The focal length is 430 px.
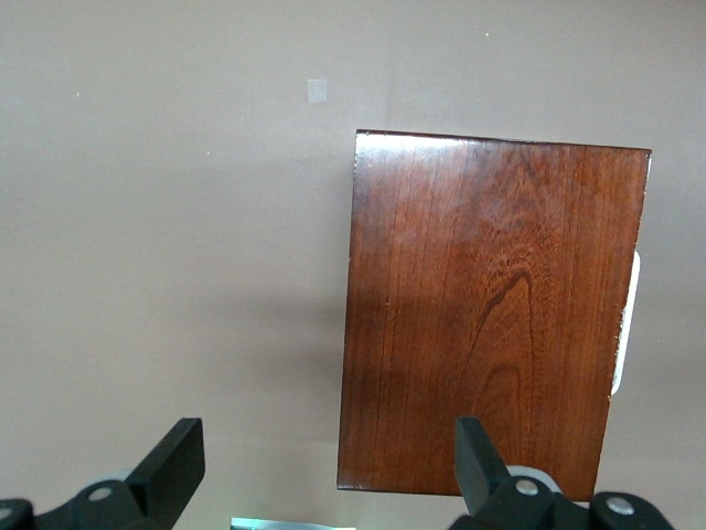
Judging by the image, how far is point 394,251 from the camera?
0.38 m

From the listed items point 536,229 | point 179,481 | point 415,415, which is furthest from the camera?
point 415,415

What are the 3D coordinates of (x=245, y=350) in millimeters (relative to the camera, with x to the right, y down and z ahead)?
(-160, 116, 615)

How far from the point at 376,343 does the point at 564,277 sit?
180 mm

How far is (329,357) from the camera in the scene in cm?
61.6

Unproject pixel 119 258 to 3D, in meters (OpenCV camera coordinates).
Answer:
(-0.331, -0.015, 0.593)

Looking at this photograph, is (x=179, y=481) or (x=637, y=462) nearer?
(x=179, y=481)

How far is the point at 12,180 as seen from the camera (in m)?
0.57

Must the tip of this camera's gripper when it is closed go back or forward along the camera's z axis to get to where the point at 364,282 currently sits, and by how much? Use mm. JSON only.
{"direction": "forward", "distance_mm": 220}

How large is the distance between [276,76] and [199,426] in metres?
0.51

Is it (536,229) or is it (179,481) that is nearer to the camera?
(179,481)

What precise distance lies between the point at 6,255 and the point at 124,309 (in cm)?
17.7

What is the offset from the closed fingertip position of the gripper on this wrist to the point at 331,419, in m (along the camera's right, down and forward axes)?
(-0.027, 0.158, 0.468)

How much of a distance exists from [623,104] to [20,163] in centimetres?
80.9

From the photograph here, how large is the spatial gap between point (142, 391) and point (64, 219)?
26.7 centimetres

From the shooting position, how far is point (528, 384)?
0.40m

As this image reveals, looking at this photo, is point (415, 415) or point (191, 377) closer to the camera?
point (415, 415)

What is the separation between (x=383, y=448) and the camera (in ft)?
1.35

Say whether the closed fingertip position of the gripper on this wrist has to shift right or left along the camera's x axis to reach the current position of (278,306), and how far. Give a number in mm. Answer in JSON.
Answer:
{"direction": "left", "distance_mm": 100}

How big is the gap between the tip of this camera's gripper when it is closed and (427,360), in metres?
0.25

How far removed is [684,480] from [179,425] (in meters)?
0.80

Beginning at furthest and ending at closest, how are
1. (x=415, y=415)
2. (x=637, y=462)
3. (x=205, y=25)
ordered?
1. (x=637, y=462)
2. (x=205, y=25)
3. (x=415, y=415)

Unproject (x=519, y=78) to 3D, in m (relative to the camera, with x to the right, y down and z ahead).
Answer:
(0.212, -0.248, 0.553)

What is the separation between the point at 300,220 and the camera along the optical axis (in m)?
0.58

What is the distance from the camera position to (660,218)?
1.908 ft

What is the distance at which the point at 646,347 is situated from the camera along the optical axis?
612 mm

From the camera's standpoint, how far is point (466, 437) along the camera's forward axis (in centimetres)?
13.3
